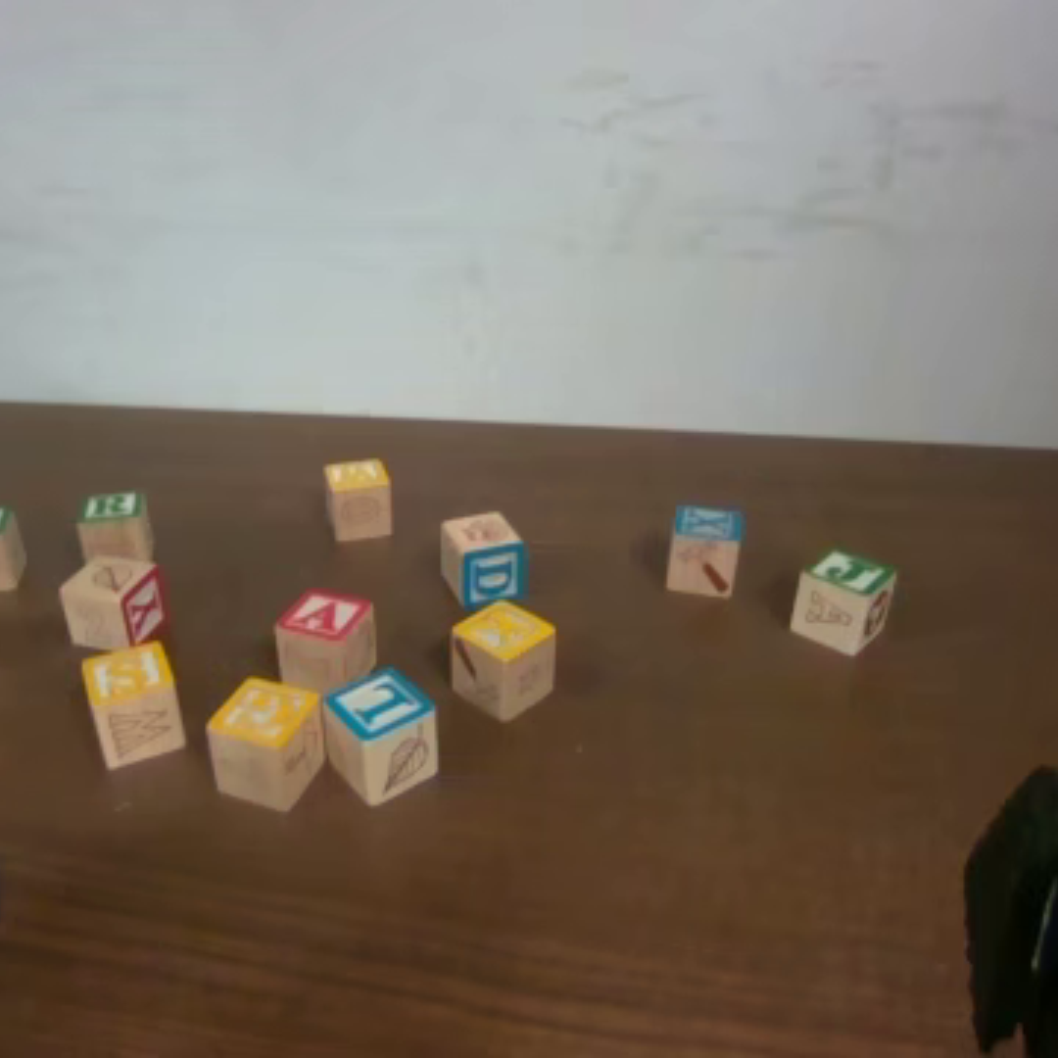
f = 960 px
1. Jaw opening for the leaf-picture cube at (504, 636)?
~40 mm
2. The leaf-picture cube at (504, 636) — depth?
~375 mm
